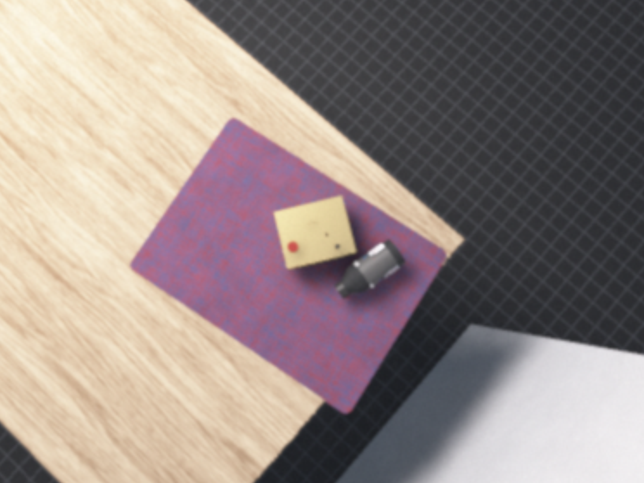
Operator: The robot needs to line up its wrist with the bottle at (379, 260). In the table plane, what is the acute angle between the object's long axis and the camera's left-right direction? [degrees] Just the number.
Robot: 35
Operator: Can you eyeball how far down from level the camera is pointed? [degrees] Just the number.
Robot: 84
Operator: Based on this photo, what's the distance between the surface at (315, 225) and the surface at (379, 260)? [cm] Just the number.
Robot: 13
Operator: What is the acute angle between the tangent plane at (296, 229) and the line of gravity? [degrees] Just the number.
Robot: 90
